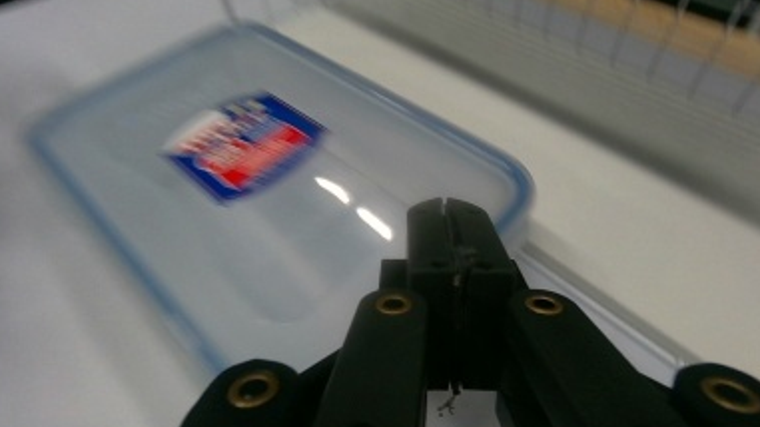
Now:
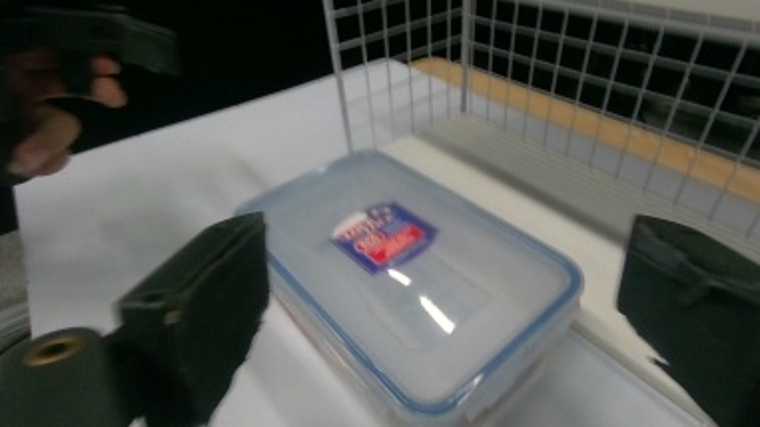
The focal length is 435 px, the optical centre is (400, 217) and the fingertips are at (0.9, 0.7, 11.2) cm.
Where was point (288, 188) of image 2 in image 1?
[114, 81]
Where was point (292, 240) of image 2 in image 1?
[106, 156]
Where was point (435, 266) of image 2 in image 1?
[323, 183]
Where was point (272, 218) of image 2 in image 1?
[84, 126]
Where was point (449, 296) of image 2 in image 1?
[342, 224]
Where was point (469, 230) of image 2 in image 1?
[377, 127]
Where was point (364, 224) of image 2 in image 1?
[214, 128]
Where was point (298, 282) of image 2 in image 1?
[109, 221]
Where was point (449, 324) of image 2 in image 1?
[338, 268]
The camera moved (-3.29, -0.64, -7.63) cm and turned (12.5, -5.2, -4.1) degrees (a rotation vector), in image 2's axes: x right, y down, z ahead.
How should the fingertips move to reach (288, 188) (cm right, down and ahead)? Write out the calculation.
In image 1: (114, 81)
Lens distortion: small
Without the rotation = (114, 81) rotated by (-12.5, 5.2, 4.1) degrees = (185, 168)
Shift in x = 185 − 288 = -103 px
Pixels from centre = 185 − 400 = -215 px
Depth = (focal length × move right − pixels from centre × move ahead) ÷ shift = (435 × (-3.29) − (-215) × (-7.63)) ÷ (-103) = (-1431.15 − 1640.45) ÷ (-103) = -3071.6 ÷ (-103) = 29.8 cm
Right of the camera = (x − centre x) × depth ÷ focal length = (288 − 400) × 29.8 ÷ 435 = -7.7 cm
Down from the camera = (y − centre y) × depth ÷ focal length = (188 − 217) × 29.8 ÷ 435 = -2.0 cm
From the fingertips = (right, down, depth) − fingertips = (-7.7, -2.0, 29.8) − (0.9, 0.7, 11.2) = (-8.6, -2.7, 18.6) cm
Between the fingers? no
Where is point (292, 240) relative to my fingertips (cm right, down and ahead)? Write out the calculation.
In image 1: (106, 156)
Lens distortion: small
Without the rotation = (106, 156) rotated by (-12.5, 5.2, 4.1) degrees = (165, 234)
Shift in x = 165 − 292 = -127 px
Pixels from centre = 165 − 400 = -235 px
Depth = (focal length × move right − pixels from centre × move ahead) ÷ shift = (435 × (-3.29) − (-235) × (-7.63)) ÷ (-127) = (-1431.15 − 1793.05) ÷ (-127) = -3224.2 ÷ (-127) = 25.4 cm
Right of the camera = (x − centre x) × depth ÷ focal length = (292 − 400) × 25.4 ÷ 435 = -6.3 cm
Down from the camera = (y − centre y) × depth ÷ focal length = (240 − 217) × 25.4 ÷ 435 = 1.3 cm
From the fingertips = (right, down, depth) − fingertips = (-6.3, 1.3, 25.4) − (0.9, 0.7, 11.2) = (-7.2, 0.6, 14.2) cm
Between the fingers? no
